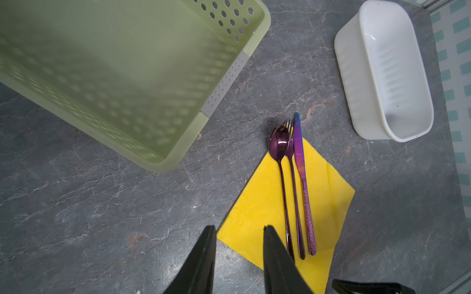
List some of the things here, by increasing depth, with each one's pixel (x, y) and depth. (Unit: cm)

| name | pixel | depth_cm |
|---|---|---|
| green plastic basket | [143, 79] | 21.5 |
| purple metal spoon | [279, 138] | 25.4 |
| yellow napkin | [260, 205] | 25.4 |
| purple metal fork | [290, 153] | 27.8 |
| purple metal knife | [299, 153] | 28.5 |
| white plastic container | [387, 90] | 38.4 |

